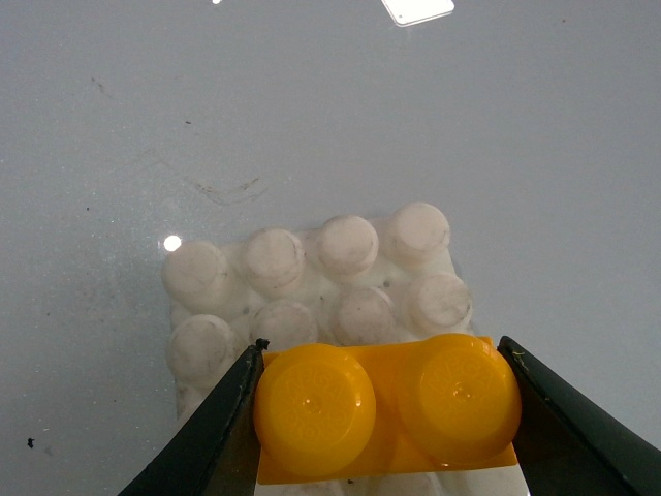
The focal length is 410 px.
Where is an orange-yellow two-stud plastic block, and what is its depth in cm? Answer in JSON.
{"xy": [430, 405], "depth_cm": 8.5}
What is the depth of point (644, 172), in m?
0.22
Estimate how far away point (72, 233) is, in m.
0.20
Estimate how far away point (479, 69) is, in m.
0.24
